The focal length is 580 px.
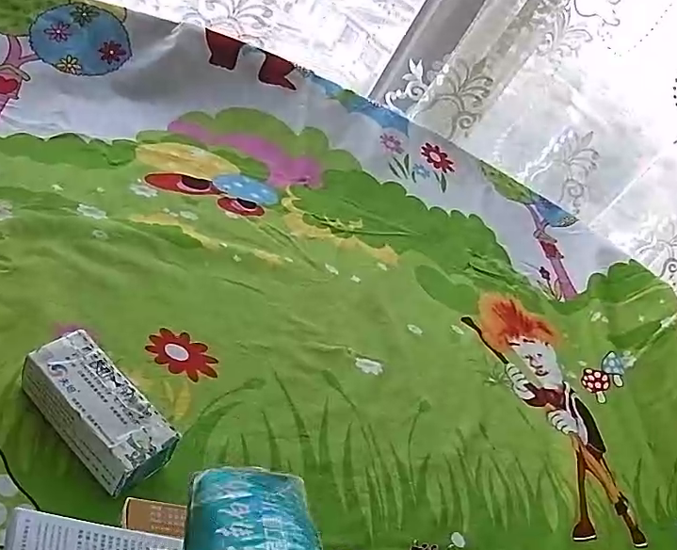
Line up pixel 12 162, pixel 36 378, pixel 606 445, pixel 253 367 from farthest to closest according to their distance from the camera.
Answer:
pixel 606 445, pixel 12 162, pixel 253 367, pixel 36 378

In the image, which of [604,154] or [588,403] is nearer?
[588,403]

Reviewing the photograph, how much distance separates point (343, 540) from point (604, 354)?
39.9 cm

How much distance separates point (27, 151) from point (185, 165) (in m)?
0.127

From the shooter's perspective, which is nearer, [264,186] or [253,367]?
[253,367]

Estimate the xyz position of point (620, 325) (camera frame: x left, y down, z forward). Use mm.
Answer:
(-306, 38, 576)

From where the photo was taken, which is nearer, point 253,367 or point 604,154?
point 253,367

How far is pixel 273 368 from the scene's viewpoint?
1.081ft

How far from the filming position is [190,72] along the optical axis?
529 mm

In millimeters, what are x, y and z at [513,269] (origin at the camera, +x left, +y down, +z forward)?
(-187, -12, 605)

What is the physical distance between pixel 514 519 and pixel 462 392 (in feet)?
0.329

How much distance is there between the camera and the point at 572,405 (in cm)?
48.5

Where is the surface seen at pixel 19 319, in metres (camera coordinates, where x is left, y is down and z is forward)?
(0.163, 0.017, 0.267)

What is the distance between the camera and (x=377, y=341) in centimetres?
39.9

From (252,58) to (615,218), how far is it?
0.525 meters

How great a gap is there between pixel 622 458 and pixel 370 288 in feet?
0.920

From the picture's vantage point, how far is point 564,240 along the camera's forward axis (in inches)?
27.01

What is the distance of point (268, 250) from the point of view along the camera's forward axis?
1.370 ft

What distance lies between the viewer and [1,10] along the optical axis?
17.44 inches

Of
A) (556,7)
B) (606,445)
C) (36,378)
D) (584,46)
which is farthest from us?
(584,46)

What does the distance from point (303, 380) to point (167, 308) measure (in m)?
0.090

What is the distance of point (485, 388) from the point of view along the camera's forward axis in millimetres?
428

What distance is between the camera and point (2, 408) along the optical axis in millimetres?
224
